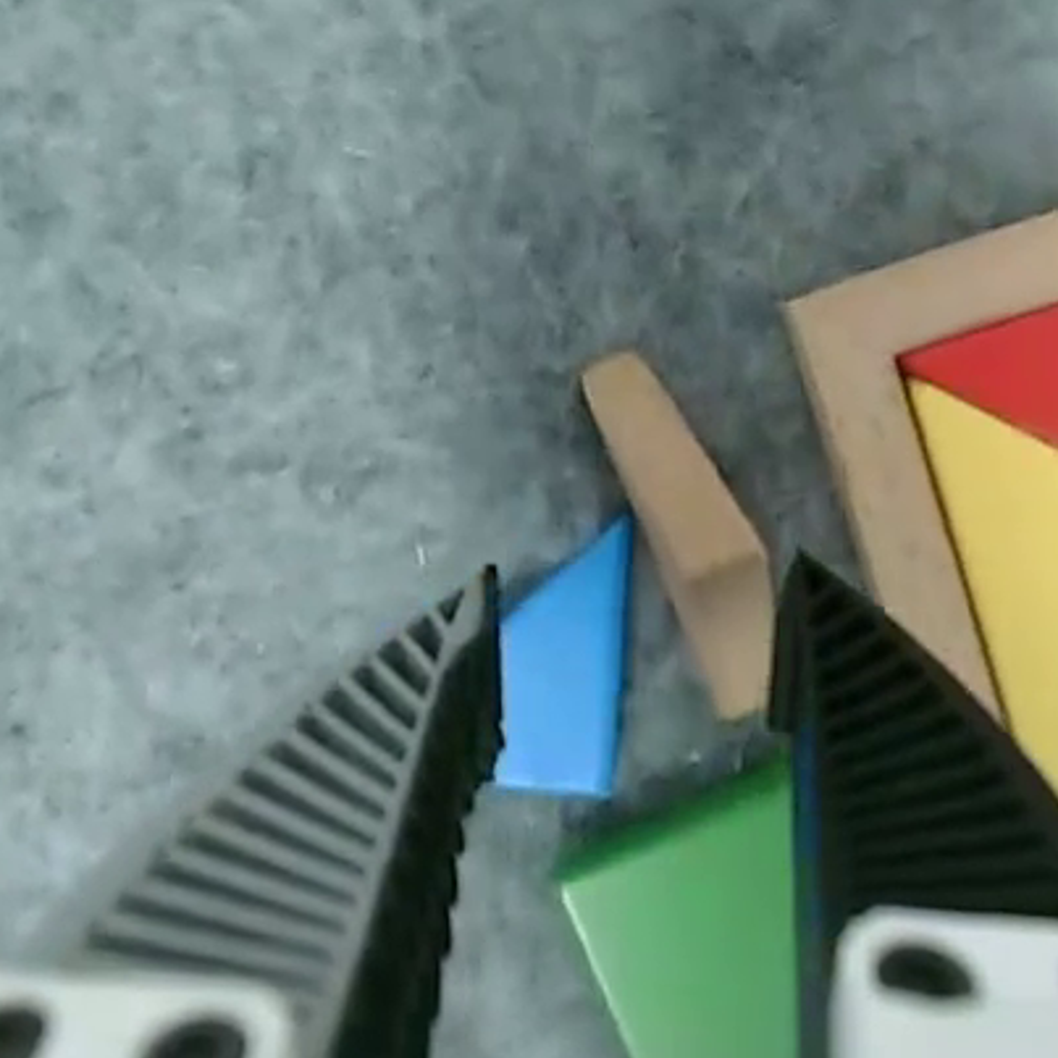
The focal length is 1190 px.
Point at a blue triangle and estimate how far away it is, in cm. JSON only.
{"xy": [568, 665], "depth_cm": 13.5}
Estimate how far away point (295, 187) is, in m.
0.14
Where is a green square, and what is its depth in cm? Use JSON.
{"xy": [702, 928], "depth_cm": 13.8}
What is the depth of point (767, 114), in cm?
13.4
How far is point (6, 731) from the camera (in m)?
0.14
